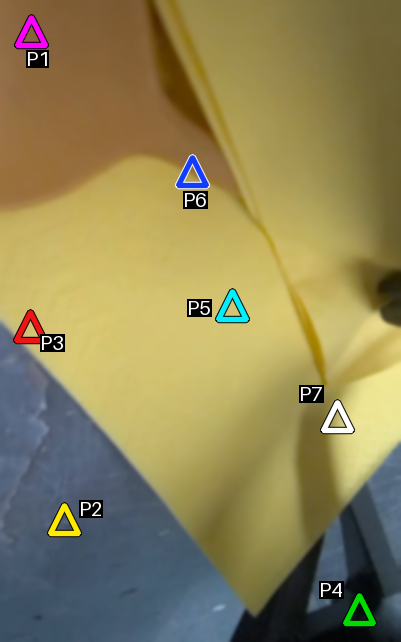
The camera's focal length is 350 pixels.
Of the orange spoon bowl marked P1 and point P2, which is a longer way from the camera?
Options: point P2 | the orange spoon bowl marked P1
point P2
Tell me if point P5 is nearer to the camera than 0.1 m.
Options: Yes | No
Yes
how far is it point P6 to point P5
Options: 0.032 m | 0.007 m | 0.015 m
0.032 m
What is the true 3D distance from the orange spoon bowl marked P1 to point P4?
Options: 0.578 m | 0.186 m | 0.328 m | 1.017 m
0.186 m
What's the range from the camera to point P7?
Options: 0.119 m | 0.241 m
0.119 m
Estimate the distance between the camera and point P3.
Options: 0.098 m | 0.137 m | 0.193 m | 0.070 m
0.070 m
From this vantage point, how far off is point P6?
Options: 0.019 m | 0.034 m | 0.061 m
0.061 m
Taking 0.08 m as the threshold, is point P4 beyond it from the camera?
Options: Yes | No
Yes
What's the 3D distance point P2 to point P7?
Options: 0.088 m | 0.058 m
0.088 m
